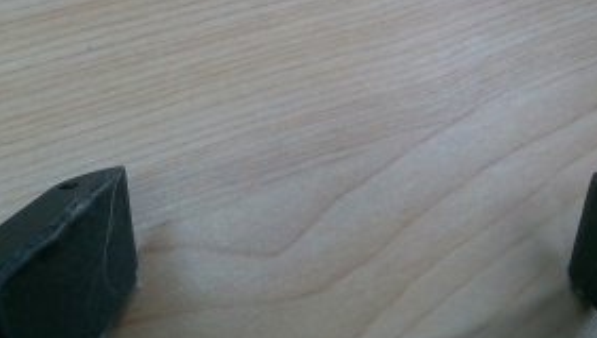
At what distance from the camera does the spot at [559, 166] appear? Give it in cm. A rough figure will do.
11 cm
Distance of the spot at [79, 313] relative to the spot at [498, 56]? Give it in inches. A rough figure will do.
4 in
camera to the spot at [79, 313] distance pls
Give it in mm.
70 mm
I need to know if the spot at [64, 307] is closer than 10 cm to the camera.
yes
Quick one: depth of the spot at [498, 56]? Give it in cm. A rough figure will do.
12 cm
